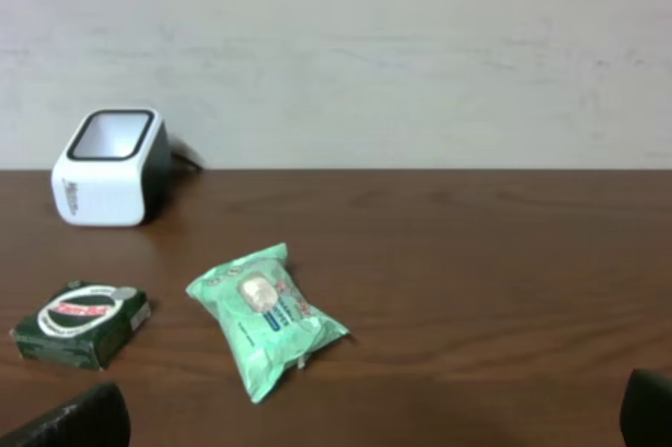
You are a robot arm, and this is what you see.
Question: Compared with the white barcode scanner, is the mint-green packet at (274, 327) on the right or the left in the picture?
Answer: right

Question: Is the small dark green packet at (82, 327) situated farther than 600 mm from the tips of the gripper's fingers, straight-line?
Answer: No.

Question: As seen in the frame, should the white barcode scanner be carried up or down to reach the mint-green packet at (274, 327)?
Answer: down

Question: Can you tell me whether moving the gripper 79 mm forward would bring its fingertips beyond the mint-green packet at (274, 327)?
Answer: No.

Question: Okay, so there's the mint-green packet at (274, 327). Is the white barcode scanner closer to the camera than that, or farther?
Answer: farther

